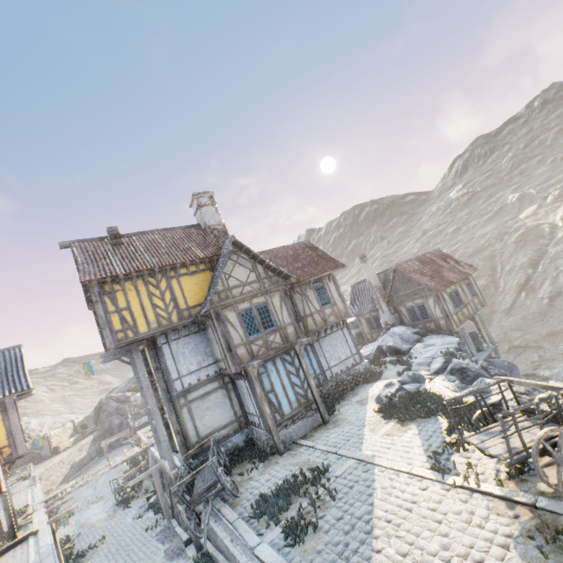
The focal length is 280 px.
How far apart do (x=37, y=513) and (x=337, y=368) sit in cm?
2010

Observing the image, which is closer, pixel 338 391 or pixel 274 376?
pixel 274 376

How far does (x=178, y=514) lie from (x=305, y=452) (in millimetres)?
8405

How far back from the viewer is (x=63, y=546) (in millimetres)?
19000

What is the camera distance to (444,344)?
1719 cm

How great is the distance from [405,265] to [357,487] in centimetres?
1840

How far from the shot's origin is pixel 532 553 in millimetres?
4832

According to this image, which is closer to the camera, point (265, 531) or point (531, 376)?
point (265, 531)

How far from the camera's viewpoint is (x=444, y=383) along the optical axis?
11.8 metres

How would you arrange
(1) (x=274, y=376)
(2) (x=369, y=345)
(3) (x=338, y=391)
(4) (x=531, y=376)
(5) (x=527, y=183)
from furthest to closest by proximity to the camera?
(5) (x=527, y=183), (4) (x=531, y=376), (2) (x=369, y=345), (3) (x=338, y=391), (1) (x=274, y=376)

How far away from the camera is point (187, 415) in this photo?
1314 centimetres

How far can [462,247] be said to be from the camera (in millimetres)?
60375

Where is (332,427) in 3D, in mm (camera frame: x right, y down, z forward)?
(2337, 6610, 12781)

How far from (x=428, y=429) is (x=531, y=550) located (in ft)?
15.7

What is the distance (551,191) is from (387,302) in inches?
2377

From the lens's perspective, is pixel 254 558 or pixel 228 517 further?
pixel 228 517

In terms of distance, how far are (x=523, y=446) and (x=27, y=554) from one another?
64.1 feet

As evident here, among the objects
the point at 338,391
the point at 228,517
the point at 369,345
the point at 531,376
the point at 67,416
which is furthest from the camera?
the point at 67,416

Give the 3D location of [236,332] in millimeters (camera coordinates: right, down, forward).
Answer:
(-2111, 2357, 13117)

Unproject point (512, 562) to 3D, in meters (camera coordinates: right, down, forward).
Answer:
(3.95, 4.81, 4.82)

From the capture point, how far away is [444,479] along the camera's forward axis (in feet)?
23.3

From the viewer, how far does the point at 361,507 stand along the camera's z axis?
741 centimetres

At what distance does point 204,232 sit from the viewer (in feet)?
57.3
